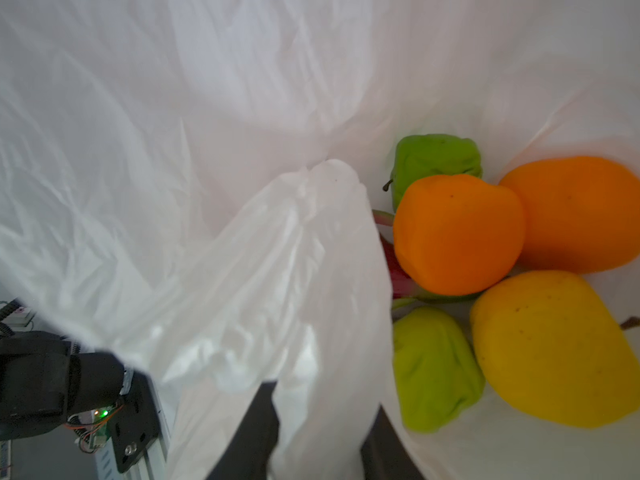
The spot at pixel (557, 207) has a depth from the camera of 17 cm.
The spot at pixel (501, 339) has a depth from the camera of 16 cm.
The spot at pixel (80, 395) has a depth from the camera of 30 cm.
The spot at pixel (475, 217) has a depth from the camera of 16 cm.
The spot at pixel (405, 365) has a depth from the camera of 17 cm.
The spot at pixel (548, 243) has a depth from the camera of 17 cm.
